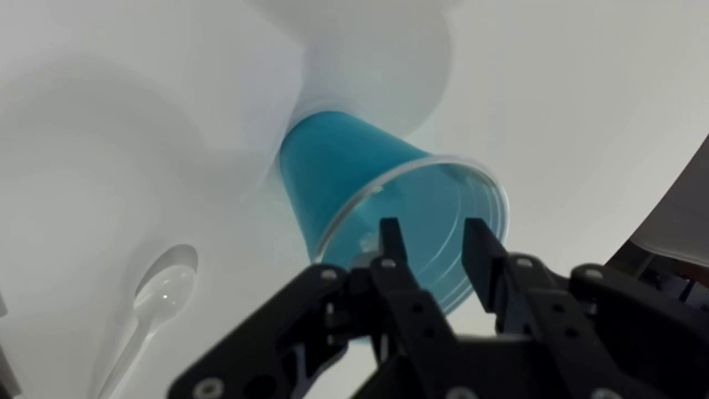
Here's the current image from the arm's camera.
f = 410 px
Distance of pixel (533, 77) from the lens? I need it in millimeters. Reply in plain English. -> Pixel (533, 77) sits 295 mm from the camera.
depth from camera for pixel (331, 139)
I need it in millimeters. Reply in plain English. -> The depth of pixel (331, 139) is 201 mm.
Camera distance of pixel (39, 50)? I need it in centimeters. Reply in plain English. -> The z-distance from the camera to pixel (39, 50) is 17.6 cm.
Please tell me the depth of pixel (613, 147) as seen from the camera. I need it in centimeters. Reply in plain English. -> The distance between the lens and pixel (613, 147) is 37.7 cm.
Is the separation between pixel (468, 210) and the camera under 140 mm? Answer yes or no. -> No
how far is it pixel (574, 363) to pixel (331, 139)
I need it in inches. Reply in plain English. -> Pixel (574, 363) and pixel (331, 139) are 5.8 in apart.
